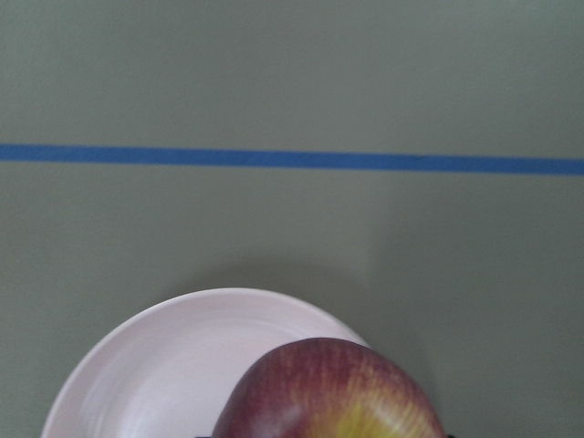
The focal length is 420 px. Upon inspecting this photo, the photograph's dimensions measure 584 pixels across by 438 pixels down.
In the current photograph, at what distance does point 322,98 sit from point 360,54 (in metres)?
0.037

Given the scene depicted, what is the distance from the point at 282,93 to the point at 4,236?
0.191 metres

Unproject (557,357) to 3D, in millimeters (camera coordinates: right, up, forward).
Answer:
(161, -83, 256)

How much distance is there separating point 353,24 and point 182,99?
0.117 metres

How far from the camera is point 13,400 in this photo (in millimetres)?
253

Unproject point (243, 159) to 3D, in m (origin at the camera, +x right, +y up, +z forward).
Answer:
(-0.030, 0.038, 0.260)

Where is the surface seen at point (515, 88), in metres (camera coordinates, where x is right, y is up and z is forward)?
(0.139, 0.083, 0.263)

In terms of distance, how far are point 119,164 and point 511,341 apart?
261 millimetres

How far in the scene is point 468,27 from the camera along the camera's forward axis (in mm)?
265

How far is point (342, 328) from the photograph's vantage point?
0.773 feet

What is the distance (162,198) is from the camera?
259mm

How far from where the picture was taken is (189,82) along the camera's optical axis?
0.262m

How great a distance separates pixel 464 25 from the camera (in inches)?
10.42

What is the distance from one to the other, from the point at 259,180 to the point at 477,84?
5.83 inches

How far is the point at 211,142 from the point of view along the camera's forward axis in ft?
0.854

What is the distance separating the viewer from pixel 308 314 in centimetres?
23.5

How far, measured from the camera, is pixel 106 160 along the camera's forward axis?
260 mm

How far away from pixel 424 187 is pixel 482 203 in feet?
0.120
